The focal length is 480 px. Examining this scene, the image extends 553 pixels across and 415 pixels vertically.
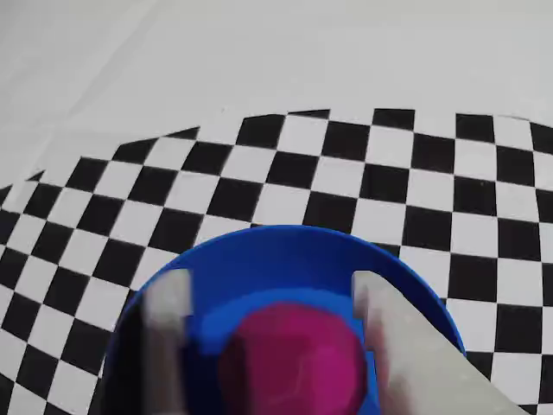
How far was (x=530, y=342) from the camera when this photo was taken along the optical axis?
15.2cm

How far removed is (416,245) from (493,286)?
3.6 centimetres

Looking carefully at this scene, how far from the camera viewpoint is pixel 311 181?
0.665 feet

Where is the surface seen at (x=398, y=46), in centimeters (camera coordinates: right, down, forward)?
(5.0, -9.0, 25.5)

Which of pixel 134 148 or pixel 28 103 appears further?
pixel 28 103

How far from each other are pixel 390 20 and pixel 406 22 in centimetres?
1.0

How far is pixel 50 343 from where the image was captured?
6.35 inches

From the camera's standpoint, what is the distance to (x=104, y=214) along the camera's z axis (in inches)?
7.81

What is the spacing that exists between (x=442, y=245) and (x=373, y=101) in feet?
0.28

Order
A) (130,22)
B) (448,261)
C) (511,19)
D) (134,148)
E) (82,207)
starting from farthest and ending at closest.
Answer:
(130,22) → (511,19) → (134,148) → (82,207) → (448,261)

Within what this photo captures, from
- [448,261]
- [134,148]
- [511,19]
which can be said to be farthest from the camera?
[511,19]

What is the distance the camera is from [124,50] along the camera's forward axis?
0.28m

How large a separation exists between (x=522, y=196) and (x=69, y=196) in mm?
213

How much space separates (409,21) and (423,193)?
0.13 m

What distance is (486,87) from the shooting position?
232mm

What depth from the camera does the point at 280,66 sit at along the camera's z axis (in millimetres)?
249

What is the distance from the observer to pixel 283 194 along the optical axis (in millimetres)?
199

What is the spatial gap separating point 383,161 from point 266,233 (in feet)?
0.27

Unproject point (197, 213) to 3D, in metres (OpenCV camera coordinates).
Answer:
(-0.048, 0.004, 0.196)

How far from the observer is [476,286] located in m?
0.17

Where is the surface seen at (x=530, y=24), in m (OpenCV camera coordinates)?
(0.151, -0.124, 0.271)

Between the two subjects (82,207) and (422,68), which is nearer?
(82,207)

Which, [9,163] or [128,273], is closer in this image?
[128,273]
